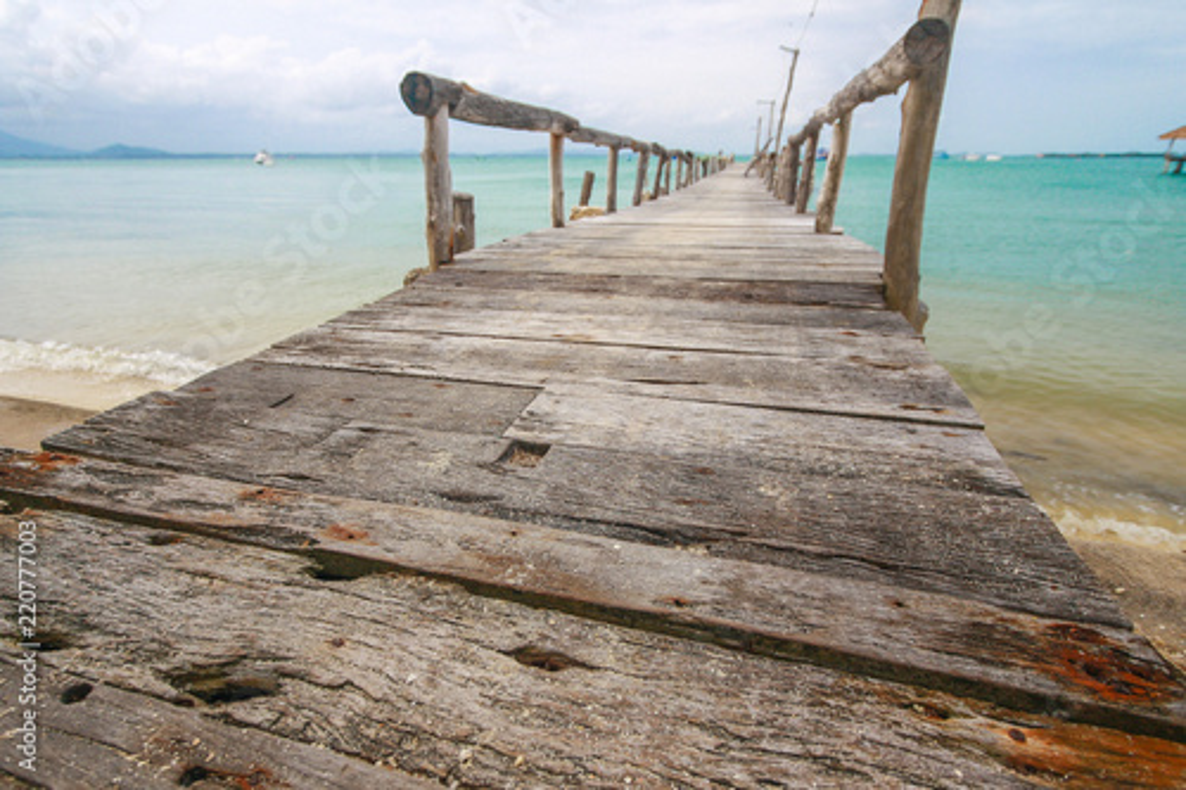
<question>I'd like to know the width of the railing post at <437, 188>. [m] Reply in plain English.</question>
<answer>It measures about 0.12 metres.</answer>
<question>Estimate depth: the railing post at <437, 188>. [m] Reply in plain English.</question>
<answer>Its depth is about 3.06 metres.</answer>
